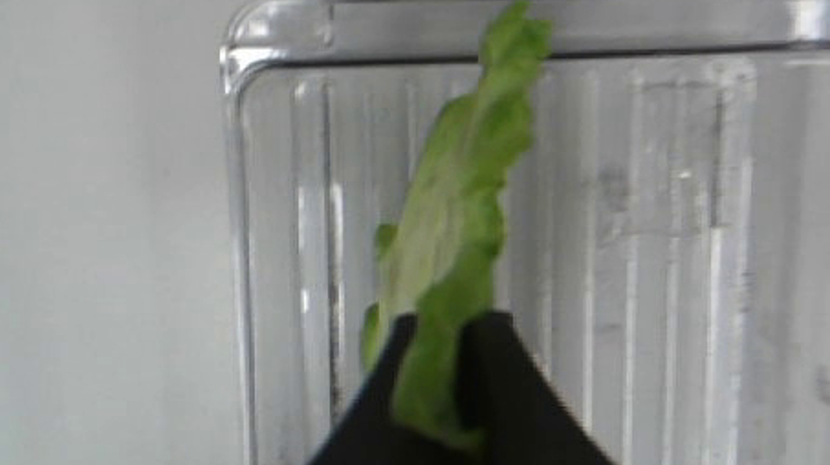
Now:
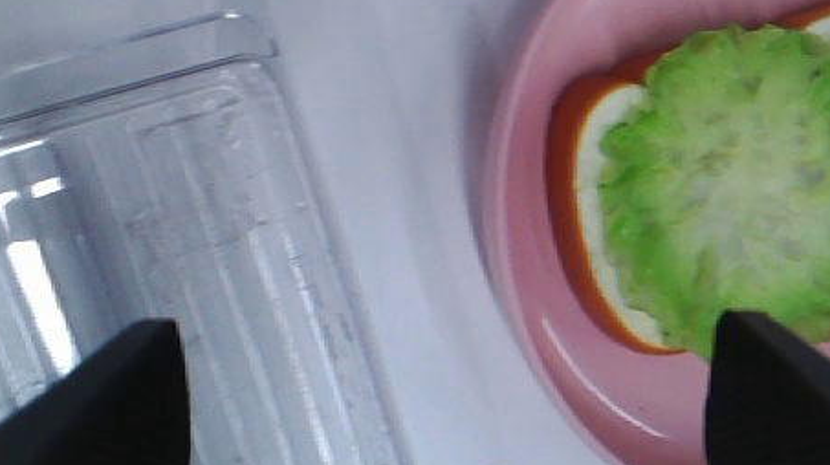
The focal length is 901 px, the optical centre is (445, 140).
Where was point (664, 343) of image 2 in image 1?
out of view
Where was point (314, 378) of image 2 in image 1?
[726, 409]
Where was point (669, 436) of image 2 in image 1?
out of view
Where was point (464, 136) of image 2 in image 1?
out of view
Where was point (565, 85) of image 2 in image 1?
out of view
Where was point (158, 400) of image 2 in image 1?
on the gripper
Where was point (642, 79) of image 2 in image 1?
out of view
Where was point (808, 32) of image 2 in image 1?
out of view
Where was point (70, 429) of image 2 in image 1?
on the gripper
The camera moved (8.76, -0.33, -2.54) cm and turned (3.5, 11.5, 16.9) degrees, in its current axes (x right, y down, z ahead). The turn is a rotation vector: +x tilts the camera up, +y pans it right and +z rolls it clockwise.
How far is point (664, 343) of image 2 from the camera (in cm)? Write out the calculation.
Match in image 1: out of view, so can't triangulate
Estimated depth ≈ 29.5 cm
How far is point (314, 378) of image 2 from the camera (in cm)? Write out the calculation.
Match in image 1: (726, 409)
Lens distortion: small
With the camera's turn undone = (726, 409) rotated by (-3.5, -11.5, -16.9) degrees = (613, 390)
Shift in x = 613 - 314 = 299 px
Pixels from centre = 613 - 445 = 168 px
Depth = (focal length × move right - pixels from centre × move ahead) / shift = (901 × 8.76 - 168 × (-2.54)) / 299 = (7892.76 - (-426.72)) / 299 = 8319.48 / 299 = 27.8 cm
